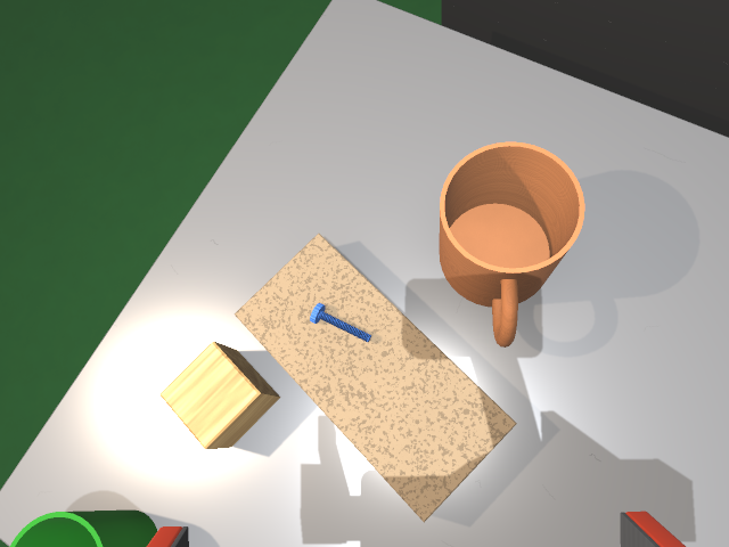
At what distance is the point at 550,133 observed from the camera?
44.0 cm

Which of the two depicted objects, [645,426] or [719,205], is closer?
[645,426]

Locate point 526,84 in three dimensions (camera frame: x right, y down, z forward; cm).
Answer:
(13.6, -15.8, 45.5)

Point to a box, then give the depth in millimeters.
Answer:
(376, 377), 368 millimeters

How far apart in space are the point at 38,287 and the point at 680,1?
1.441 m

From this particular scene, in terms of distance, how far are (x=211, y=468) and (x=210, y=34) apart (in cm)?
141.4

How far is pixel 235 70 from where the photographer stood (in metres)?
1.474

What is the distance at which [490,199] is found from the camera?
0.419 m

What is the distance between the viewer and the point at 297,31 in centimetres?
148.2

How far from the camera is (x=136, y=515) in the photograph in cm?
38.4

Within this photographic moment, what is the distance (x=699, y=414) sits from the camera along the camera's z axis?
0.370 meters

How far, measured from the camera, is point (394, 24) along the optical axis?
488 millimetres

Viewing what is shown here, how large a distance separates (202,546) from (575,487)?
10.41 inches

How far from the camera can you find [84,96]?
1516 millimetres

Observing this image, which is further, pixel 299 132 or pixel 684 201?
pixel 299 132

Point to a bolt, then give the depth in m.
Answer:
(337, 323), 0.372 m

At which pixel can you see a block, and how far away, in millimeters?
[219,397], 365 millimeters

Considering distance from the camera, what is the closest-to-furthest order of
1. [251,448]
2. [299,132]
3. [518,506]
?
[518,506]
[251,448]
[299,132]

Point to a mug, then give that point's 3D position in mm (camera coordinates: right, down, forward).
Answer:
[507,227], at (110, -36, 419)

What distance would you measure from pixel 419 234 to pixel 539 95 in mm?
155

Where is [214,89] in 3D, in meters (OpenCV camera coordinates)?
(-0.403, -0.495, 1.466)
